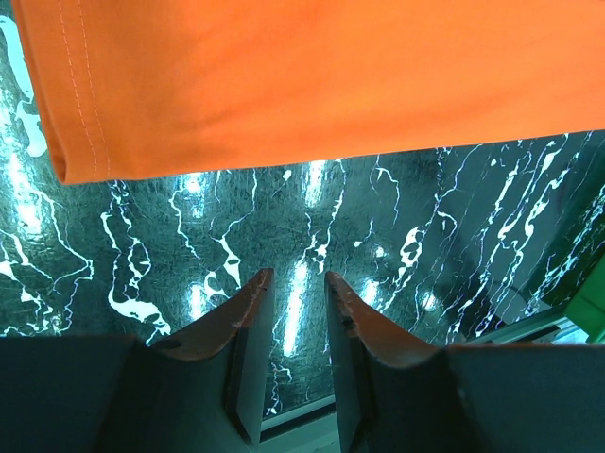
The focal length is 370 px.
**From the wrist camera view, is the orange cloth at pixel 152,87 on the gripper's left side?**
yes

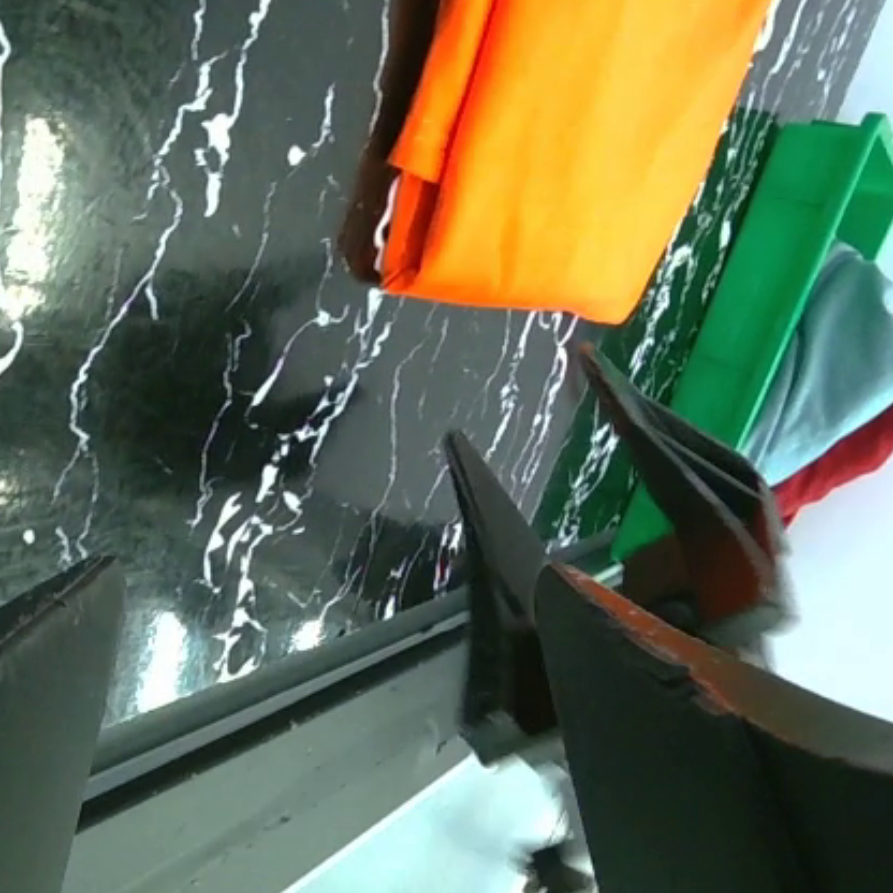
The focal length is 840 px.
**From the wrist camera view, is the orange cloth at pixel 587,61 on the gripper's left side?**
no

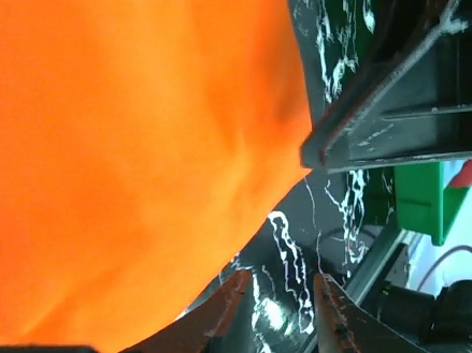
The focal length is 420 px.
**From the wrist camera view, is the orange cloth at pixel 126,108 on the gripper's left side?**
yes

